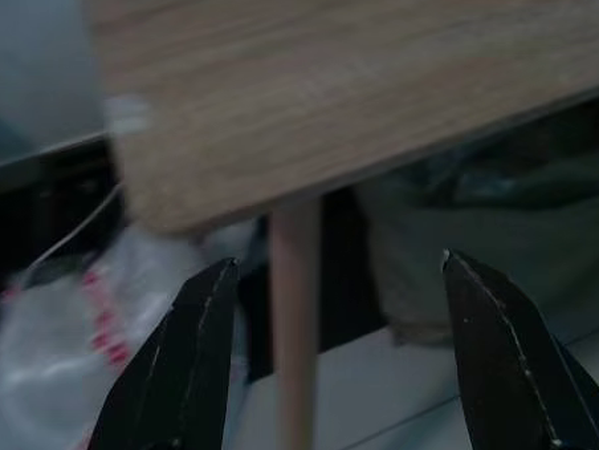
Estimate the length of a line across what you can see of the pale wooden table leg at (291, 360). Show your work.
Actual span ≈ 3.8 cm
Edge pixels: (273, 360), (317, 360)
Apparent span = 317 - 273 = 44 px
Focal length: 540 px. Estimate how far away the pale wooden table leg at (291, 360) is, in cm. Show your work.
Depth = focal length · actual span / apparent span = 540 · 3.8 / 44 = 46.6 cm
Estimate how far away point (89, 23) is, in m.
0.522
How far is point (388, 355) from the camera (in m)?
0.947
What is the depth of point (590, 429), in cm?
6.7
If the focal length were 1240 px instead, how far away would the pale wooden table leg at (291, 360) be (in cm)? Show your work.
Depth = focal length · actual span / apparent span = 1240 · 3.8 / 44 = 107.1 cm
